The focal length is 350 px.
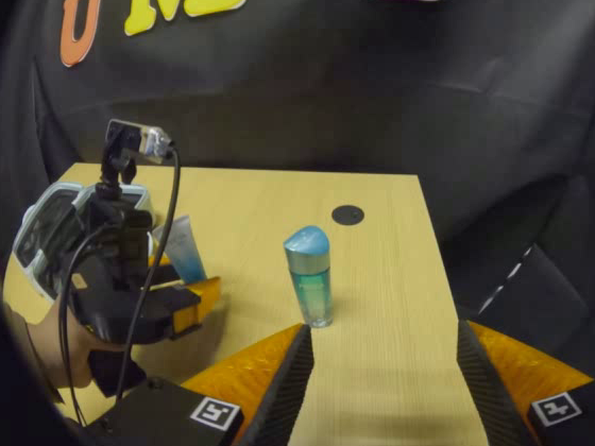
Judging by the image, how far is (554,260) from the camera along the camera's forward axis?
700 millimetres

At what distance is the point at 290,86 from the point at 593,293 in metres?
0.851

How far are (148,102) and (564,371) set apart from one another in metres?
0.867

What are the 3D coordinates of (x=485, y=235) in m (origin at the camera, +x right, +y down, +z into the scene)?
(0.477, 0.039, 0.802)

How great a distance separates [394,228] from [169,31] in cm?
67.0

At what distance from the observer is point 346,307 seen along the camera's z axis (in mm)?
470

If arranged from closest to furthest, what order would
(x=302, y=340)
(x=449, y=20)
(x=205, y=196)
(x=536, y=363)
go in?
(x=536, y=363), (x=302, y=340), (x=449, y=20), (x=205, y=196)

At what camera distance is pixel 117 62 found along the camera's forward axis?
2.183ft

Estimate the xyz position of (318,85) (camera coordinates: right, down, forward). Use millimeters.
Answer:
(31, -308, 643)

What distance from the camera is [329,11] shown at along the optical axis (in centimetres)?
53.7

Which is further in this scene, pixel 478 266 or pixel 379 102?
pixel 478 266

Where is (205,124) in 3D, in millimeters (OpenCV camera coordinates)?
(-217, -245, 746)

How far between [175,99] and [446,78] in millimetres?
584

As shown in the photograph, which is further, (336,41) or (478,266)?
(478,266)

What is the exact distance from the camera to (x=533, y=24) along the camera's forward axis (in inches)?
18.15

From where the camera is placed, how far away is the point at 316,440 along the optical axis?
1.037 ft

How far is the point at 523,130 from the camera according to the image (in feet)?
1.996

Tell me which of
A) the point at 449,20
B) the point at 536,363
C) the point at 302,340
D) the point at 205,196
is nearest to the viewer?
the point at 536,363

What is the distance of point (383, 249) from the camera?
0.561 meters

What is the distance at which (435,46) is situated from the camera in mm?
542

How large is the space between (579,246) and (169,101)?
3.364ft

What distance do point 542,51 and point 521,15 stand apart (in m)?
0.098

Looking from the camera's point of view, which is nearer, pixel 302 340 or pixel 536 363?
pixel 536 363
